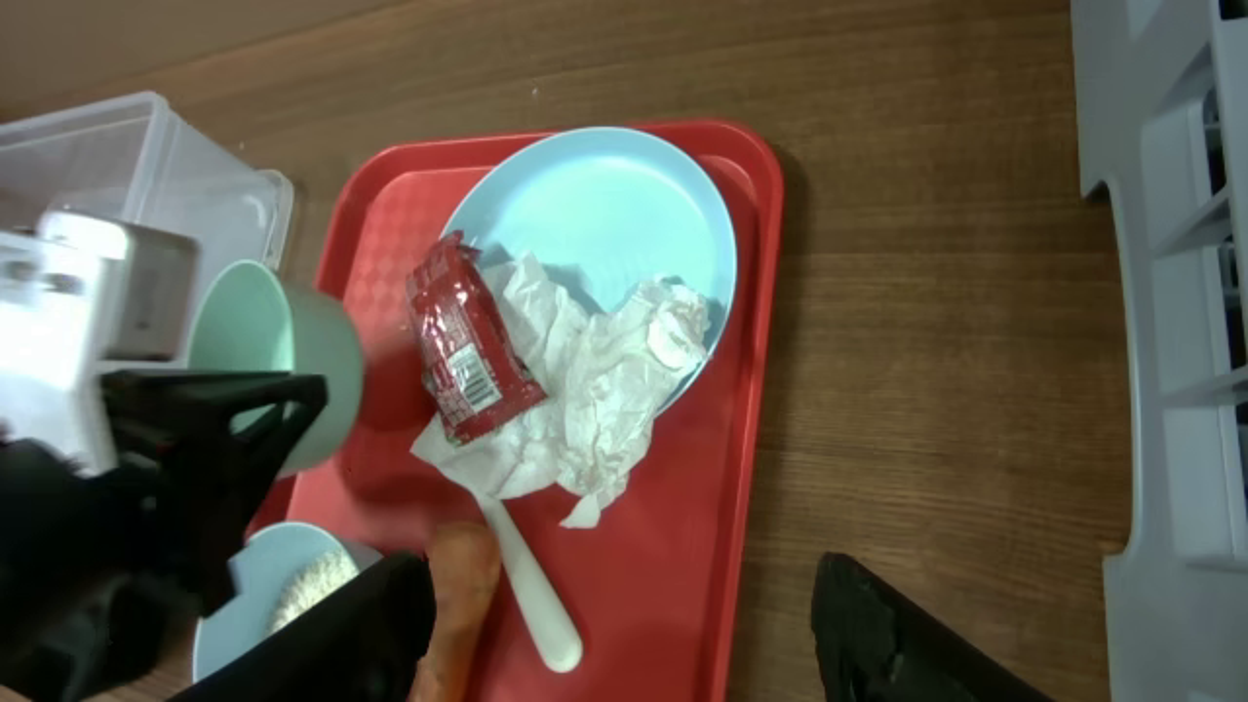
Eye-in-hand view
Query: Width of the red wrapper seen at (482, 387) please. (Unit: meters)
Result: 0.046 meters
